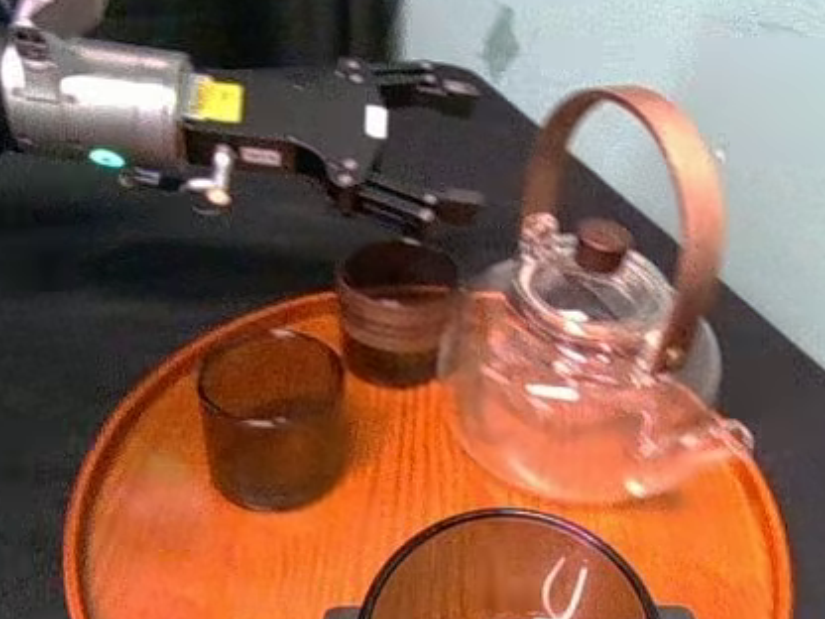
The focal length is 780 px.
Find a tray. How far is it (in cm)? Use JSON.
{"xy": [201, 596], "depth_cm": 32.9}
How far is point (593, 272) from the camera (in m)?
0.365
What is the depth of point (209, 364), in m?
0.356
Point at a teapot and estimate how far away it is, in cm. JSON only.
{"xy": [580, 358], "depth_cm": 35.6}
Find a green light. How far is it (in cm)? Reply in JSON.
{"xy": [104, 157], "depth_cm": 37.8}
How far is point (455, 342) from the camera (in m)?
0.399
